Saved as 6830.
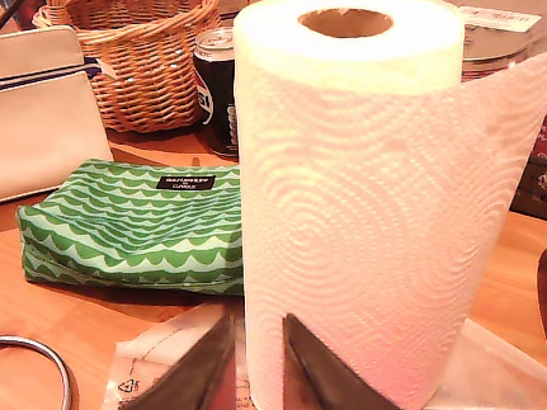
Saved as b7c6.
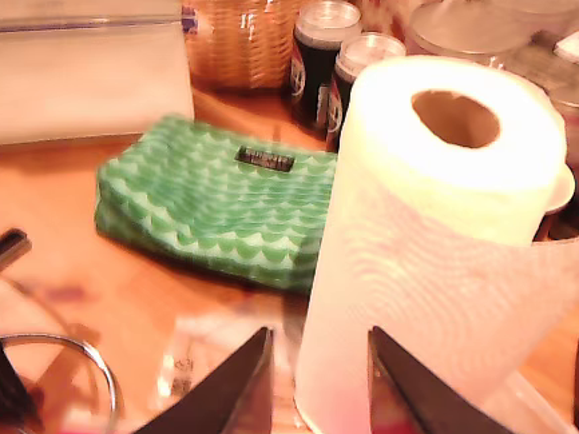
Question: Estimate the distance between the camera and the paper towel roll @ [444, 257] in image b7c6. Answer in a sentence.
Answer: The camera's distance to the paper towel roll @ [444, 257] in image b7c6 comes out to 22.3 cm.

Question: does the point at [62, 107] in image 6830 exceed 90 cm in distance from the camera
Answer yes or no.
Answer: no

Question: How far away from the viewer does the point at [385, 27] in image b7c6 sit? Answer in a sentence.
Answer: Relative to the camera, the point at [385, 27] in image b7c6 sits at a depth of 67.6 cm.

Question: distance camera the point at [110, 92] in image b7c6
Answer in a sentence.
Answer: The camera's distance to the point at [110, 92] in image b7c6 comes out to 56.4 cm.

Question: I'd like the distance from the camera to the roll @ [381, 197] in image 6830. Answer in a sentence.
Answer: The distance from the camera to the roll @ [381, 197] in image 6830 is 20.8 cm.

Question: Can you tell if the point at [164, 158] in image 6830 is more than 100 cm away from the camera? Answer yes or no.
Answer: no

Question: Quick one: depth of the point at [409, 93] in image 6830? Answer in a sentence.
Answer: The distance from the camera to the point at [409, 93] in image 6830 is 18.4 cm.

